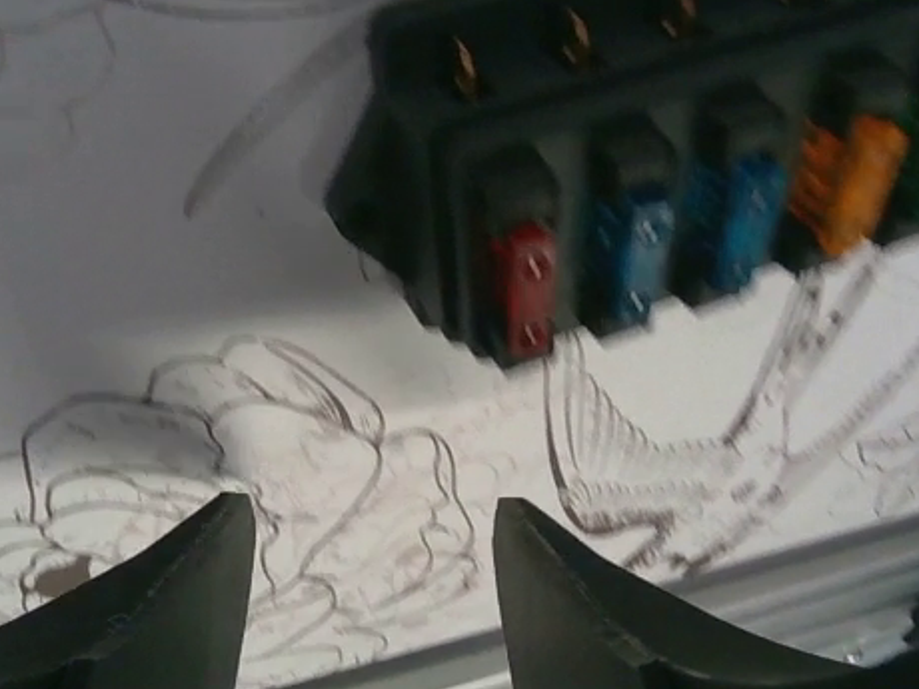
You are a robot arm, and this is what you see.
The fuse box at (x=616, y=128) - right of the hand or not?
yes
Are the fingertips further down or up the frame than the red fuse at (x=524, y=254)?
down
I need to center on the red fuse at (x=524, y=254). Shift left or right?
right
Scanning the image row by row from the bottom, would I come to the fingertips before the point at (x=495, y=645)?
no
